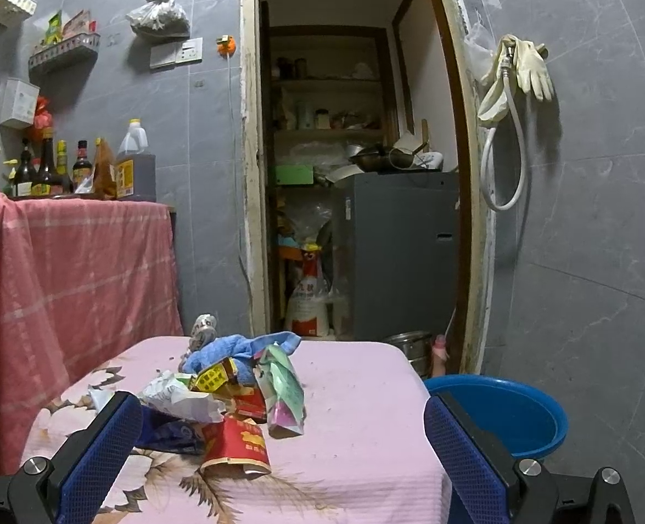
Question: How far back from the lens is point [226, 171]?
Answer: 897 millimetres

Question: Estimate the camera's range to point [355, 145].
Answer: 2149 millimetres

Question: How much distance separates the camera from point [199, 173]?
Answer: 886 millimetres

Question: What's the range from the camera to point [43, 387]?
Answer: 278 millimetres

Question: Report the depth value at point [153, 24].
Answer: 724 millimetres

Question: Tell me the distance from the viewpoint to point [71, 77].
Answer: 789 millimetres

